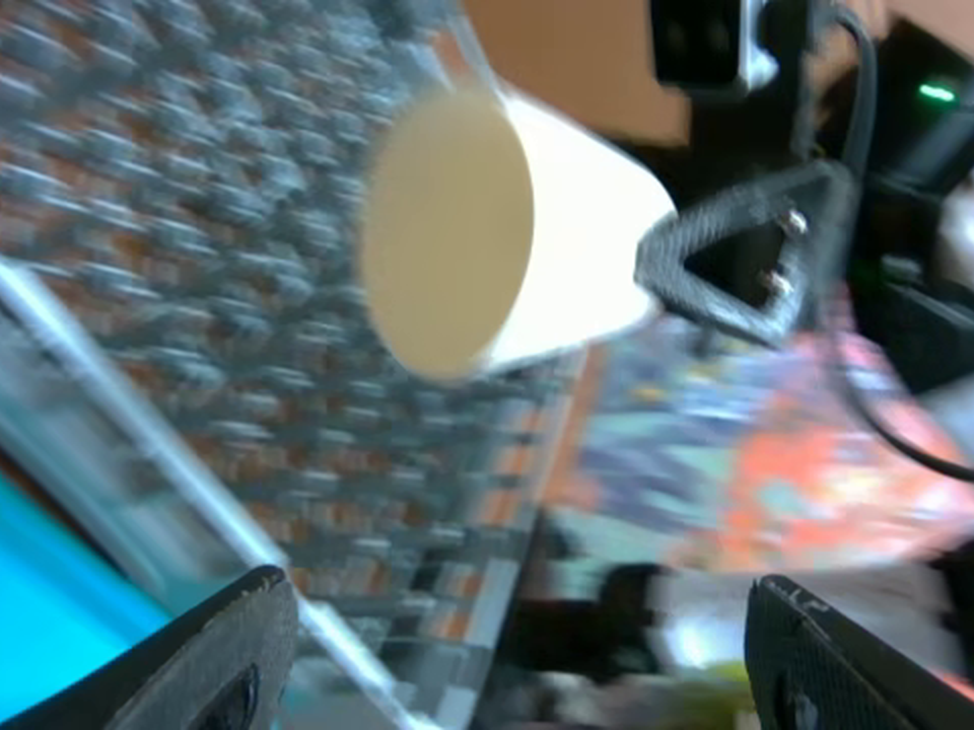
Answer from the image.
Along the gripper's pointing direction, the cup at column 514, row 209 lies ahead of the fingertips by 0.09 metres.
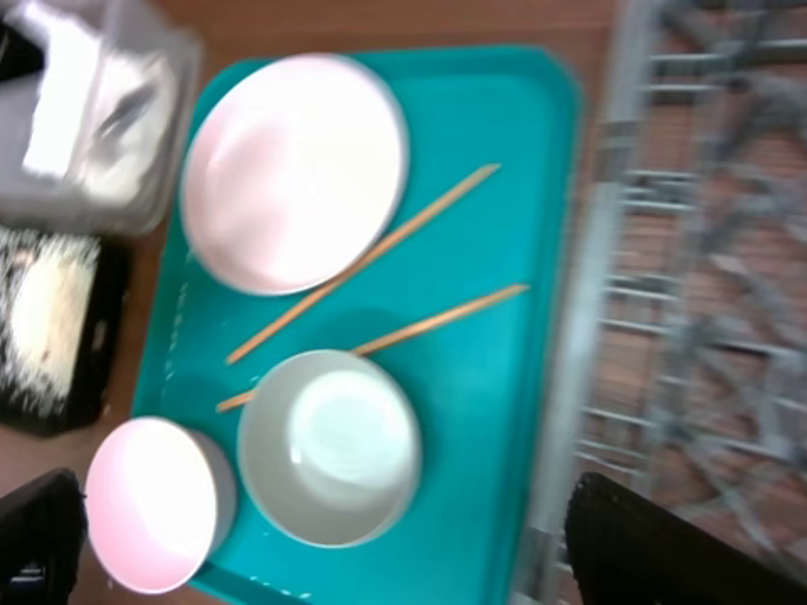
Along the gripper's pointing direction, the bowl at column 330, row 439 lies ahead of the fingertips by 0.23 metres.
